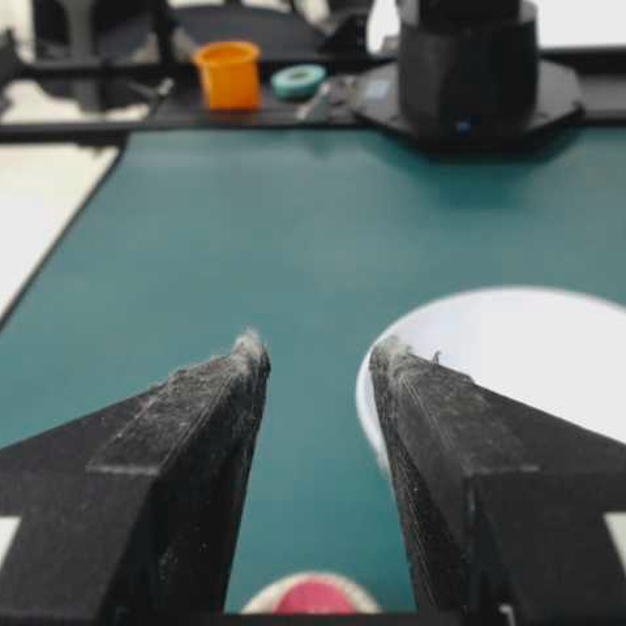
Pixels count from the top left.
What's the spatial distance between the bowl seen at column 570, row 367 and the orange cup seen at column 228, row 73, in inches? 20.1 inches
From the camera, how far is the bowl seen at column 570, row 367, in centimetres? 44.3 centimetres
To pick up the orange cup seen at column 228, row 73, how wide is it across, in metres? 0.058 metres
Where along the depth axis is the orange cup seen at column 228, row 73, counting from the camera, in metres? 0.818 metres
